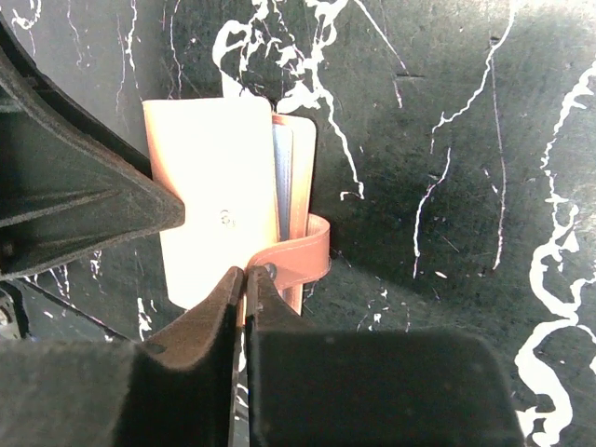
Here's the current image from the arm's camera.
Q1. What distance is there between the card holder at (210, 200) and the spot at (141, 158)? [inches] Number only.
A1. 1.9

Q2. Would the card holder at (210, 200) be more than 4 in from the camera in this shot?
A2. Yes

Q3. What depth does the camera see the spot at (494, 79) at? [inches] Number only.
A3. 5.2

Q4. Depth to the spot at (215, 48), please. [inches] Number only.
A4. 6.7

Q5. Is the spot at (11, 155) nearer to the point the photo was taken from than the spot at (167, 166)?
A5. Yes

